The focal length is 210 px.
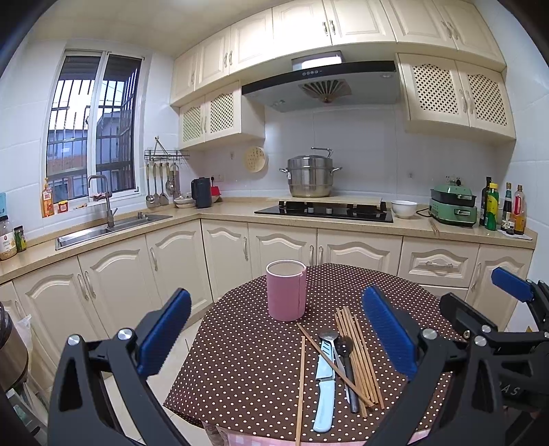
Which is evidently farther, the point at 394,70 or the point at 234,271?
the point at 234,271

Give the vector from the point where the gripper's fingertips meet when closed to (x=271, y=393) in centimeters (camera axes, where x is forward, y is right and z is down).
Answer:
(10.9, -0.6, 20.3)

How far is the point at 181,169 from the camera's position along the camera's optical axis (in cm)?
180.5

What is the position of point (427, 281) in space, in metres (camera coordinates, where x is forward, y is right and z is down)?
(0.767, 0.694, 0.238)

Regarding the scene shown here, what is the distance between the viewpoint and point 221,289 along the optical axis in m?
1.454

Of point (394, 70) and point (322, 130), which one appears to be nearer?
point (394, 70)

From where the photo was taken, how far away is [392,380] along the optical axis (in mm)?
229

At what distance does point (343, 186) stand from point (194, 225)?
1067mm

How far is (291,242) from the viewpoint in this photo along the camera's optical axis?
42.22 inches

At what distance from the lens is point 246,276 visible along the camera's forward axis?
50.68 inches

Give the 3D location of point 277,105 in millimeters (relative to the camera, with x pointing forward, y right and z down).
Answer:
(1370, 4, -919)

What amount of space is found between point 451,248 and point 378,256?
1.173 feet

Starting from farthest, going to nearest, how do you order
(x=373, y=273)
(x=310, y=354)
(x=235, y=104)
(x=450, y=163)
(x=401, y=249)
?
(x=235, y=104), (x=450, y=163), (x=401, y=249), (x=373, y=273), (x=310, y=354)

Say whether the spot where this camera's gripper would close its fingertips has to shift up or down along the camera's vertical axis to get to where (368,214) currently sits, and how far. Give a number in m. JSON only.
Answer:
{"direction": "up", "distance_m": 0.115}

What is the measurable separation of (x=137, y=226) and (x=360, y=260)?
1217 mm

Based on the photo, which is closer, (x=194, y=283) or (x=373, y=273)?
(x=373, y=273)

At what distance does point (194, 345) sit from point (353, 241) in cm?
78.6

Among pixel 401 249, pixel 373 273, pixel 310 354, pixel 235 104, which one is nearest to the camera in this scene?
pixel 310 354

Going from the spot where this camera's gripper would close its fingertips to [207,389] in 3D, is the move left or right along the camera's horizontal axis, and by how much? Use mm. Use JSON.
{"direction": "left", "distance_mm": 103}

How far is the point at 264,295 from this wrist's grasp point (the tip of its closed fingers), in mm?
410

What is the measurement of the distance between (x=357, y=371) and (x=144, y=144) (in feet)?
6.360

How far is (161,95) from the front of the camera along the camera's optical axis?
1.435 meters

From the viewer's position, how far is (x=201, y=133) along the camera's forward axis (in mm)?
1563

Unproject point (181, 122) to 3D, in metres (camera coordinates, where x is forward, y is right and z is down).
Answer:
(1.663, -0.898, -1.012)

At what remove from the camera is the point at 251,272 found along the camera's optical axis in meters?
1.260

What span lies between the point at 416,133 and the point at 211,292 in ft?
6.157

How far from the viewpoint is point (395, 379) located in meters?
0.227
